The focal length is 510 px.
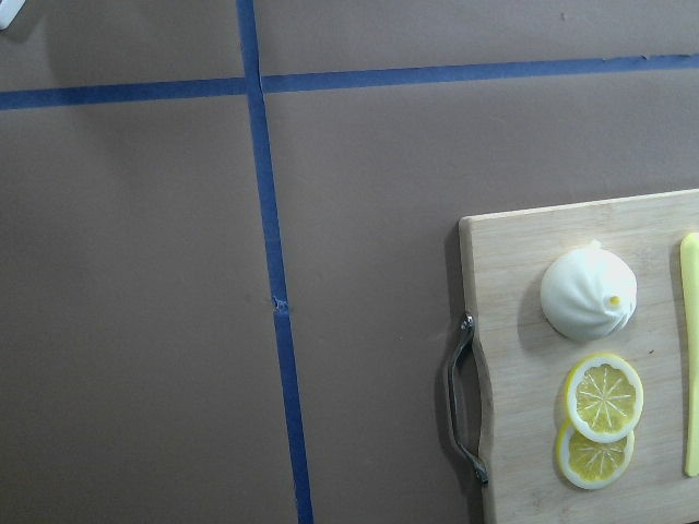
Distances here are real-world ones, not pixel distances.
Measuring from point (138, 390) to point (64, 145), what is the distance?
149 millimetres

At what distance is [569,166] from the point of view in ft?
1.129

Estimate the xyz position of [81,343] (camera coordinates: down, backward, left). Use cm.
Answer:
(4.6, -29.8, 15.8)

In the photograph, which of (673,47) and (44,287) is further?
(673,47)

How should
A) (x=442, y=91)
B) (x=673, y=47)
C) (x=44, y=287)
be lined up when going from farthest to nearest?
(x=673, y=47)
(x=442, y=91)
(x=44, y=287)

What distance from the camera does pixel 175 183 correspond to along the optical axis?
0.301m

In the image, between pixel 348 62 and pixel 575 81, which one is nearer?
pixel 348 62

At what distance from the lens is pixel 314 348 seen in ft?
1.058

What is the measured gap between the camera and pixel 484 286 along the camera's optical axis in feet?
1.061

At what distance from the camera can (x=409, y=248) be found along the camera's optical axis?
32.9 cm

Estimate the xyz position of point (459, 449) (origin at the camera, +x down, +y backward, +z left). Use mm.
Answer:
(125, -344, -74)

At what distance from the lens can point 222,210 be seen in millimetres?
307

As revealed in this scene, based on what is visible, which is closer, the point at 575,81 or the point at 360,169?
the point at 360,169

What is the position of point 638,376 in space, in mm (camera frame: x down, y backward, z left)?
(76, -347, -198)

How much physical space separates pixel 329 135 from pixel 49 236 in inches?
6.82

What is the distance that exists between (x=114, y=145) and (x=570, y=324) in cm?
29.0

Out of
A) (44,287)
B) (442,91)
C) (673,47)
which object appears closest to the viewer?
(44,287)

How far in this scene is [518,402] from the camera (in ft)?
1.092

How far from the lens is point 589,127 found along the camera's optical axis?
34.5 centimetres

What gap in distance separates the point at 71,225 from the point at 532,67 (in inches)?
11.94

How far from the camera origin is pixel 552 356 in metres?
0.334

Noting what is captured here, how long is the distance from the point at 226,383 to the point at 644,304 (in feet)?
0.925

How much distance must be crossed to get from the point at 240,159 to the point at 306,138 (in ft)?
0.138
